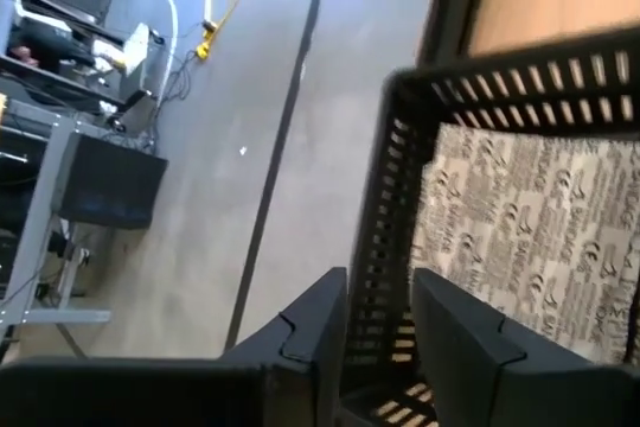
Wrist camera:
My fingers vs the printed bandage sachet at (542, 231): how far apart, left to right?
Around 7.3 centimetres right.
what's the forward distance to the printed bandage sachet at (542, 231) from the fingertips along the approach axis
The printed bandage sachet at (542, 231): 5.1 centimetres.
